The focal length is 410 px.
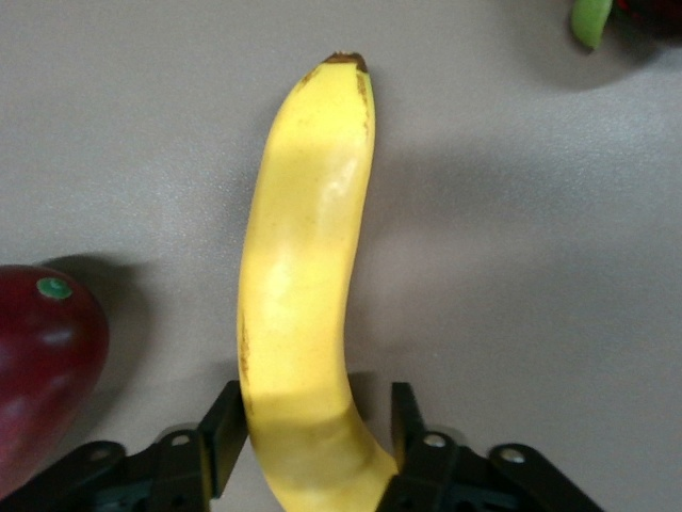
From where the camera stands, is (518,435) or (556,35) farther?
(518,435)

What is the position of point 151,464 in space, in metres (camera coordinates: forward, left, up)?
(0.110, 0.052, -0.055)

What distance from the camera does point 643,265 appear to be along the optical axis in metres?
0.164

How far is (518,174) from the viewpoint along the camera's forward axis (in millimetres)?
159

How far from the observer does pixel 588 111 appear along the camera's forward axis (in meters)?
0.156

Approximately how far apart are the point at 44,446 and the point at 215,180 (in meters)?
0.108

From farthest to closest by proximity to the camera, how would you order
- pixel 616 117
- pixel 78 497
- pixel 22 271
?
1. pixel 616 117
2. pixel 22 271
3. pixel 78 497

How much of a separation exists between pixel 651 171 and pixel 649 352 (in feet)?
0.241

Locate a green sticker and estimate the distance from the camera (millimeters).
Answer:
(53, 288), 130 millimeters

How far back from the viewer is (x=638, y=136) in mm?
157

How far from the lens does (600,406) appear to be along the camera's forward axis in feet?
0.563

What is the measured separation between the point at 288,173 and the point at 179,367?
0.320 ft

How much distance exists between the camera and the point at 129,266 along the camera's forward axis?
0.164m

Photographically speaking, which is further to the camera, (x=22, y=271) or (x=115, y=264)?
(x=115, y=264)

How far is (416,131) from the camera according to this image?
157 millimetres

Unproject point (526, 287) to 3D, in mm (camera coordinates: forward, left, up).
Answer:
(165, -73, -11)

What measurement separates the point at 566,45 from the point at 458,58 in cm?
4.0

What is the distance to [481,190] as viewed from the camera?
160mm

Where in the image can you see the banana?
(304,244)
